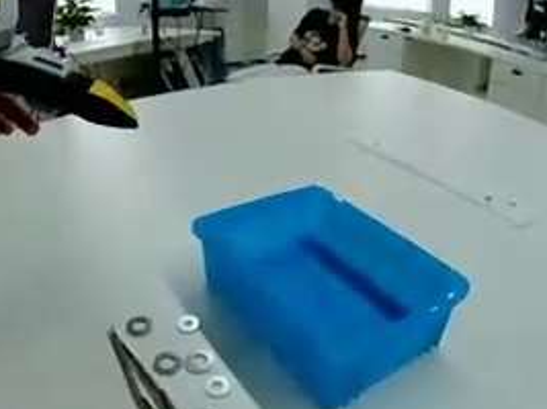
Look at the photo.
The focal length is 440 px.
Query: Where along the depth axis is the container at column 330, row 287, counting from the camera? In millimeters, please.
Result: Around 329 millimeters.
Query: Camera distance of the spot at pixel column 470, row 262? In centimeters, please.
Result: Around 36.9 centimeters.
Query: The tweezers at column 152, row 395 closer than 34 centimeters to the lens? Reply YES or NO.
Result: YES.
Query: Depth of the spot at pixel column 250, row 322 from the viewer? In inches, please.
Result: Around 11.2 inches.
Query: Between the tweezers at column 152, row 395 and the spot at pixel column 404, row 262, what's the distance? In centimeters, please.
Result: Around 19.3 centimeters.
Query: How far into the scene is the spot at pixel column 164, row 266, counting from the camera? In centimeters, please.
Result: Around 35.1 centimeters.
